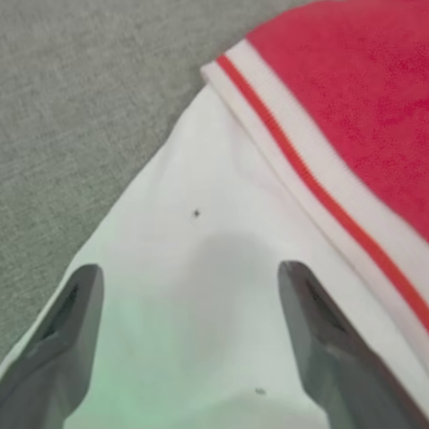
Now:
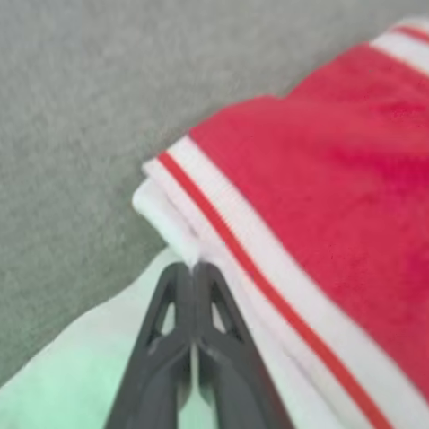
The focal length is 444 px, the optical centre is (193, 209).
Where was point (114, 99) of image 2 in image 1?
out of view
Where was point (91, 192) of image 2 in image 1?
[144, 84]
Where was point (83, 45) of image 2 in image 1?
out of view
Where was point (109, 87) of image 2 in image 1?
out of view
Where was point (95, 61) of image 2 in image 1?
out of view
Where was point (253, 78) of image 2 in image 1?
out of view
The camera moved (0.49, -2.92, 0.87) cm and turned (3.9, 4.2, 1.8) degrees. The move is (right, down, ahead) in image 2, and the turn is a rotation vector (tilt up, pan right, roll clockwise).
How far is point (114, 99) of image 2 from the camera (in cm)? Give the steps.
In image 1: out of view, so can't triangulate
Depth by eye ≈ 17.3 cm
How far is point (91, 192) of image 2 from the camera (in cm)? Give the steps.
In image 1: (144, 84)
Lens distortion: small
With the camera's turn undone = (144, 84) rotated by (-3.9, -4.2, -1.8) degrees = (108, 117)
Shift in y = 117 − 192 = -75 px
Pixels from centre = 117 − 209 = -92 px
Depth = (focal length × move down − pixels from centre × move ahead) / shift = (444 × (-2.92) − (-92) × 0.87) / (-75) = (-1296.48 − (-80.04)) / (-75) = -1216.44 / (-75) = 16.2 cm
